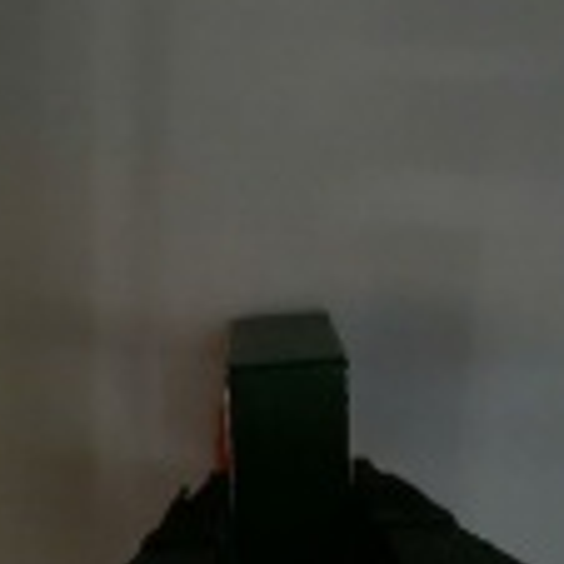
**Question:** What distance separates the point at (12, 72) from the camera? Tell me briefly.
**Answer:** Estimated at 166 mm.

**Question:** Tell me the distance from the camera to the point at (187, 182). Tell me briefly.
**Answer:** Roughly 168 mm.

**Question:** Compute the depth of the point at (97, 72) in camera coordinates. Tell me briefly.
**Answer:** Close to 166 mm.

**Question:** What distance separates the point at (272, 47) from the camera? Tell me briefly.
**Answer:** Estimated at 164 mm.

